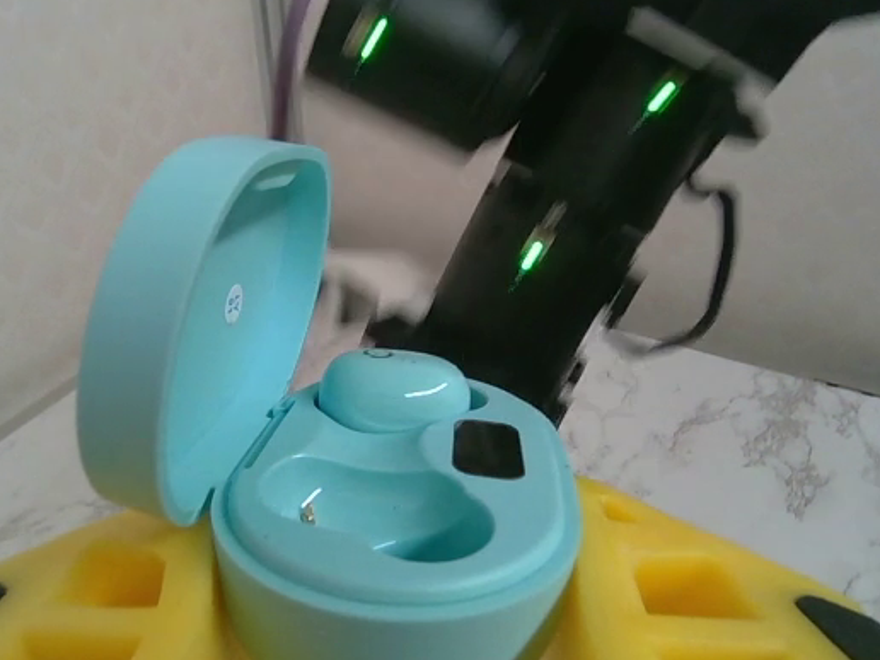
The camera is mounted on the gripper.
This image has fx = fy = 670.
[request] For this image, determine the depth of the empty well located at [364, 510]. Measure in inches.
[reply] Depth: 3.1 in.
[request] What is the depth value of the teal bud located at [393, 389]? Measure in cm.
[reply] Close to 9.1 cm.
